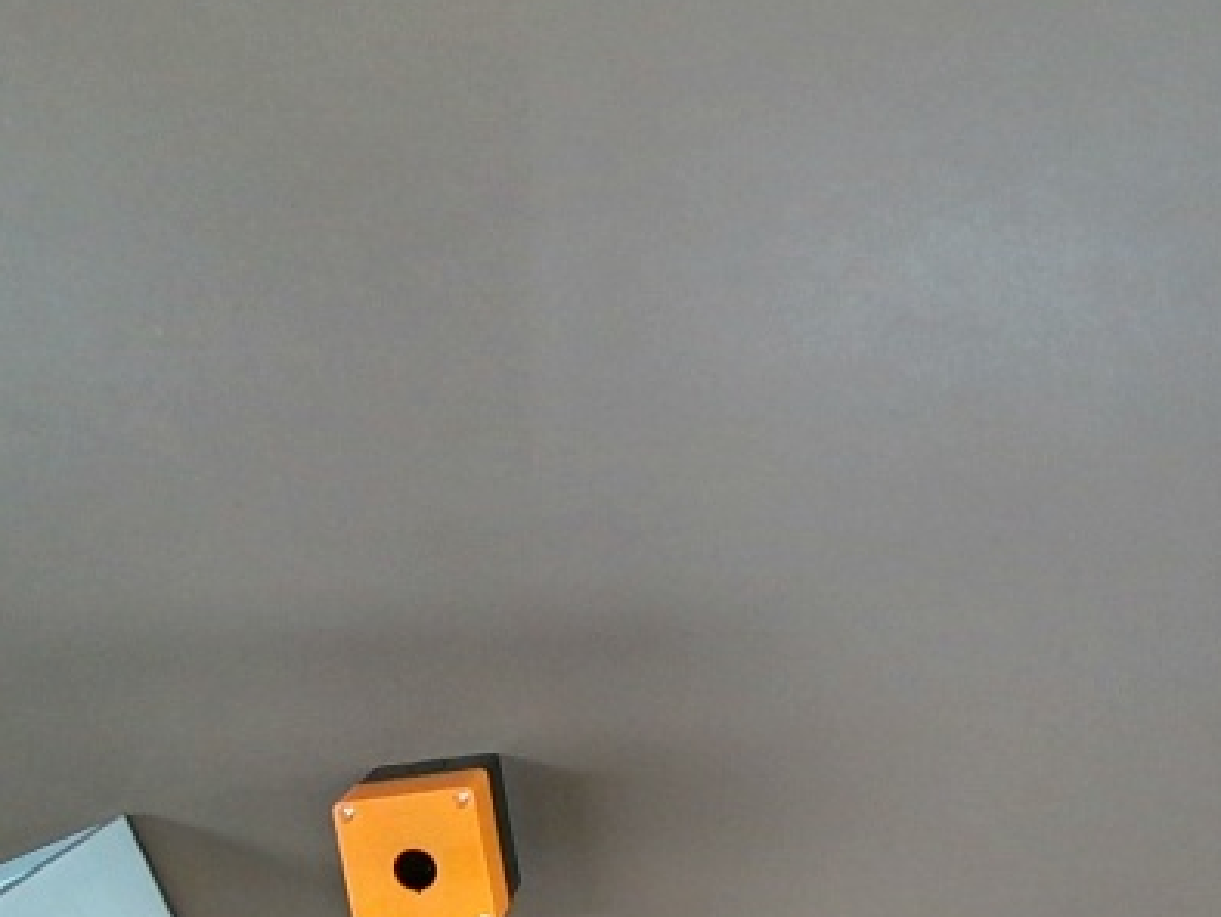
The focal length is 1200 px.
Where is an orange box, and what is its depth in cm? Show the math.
Location: (419, 831)
Edges: (343, 866), (508, 840)
Apparent size = sqrt((508 - 343)^2 + (866 - 840)^2) = 167 px
True size ≈ 8.1 cm
Distance from the camera = focal length * true size / apparent size = 1200 * 8.1 / 167 = 58.2 cm
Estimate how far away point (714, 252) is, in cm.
61.6
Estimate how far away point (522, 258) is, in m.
0.618
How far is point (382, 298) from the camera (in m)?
0.622
